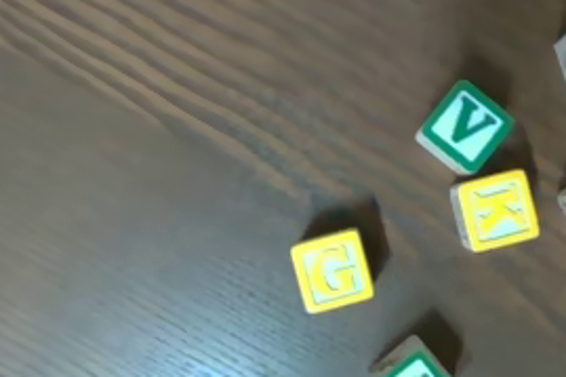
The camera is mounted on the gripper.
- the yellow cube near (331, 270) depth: 29.4 centimetres
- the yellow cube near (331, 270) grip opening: 3.1 centimetres
